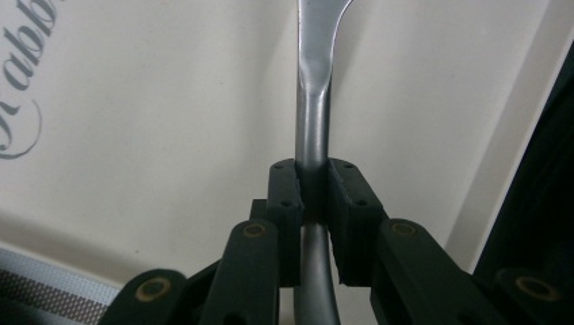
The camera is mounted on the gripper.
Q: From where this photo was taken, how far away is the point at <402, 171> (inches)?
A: I'd say 5.5 in.
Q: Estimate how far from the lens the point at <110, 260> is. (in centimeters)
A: The depth is 12.8 cm.
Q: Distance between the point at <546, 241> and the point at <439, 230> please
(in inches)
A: Best guess: 2.4 in.
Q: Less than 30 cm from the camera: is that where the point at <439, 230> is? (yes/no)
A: Yes.
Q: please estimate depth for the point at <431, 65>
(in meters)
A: It's 0.138 m away.
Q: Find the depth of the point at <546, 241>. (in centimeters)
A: Maybe 15.0 cm.
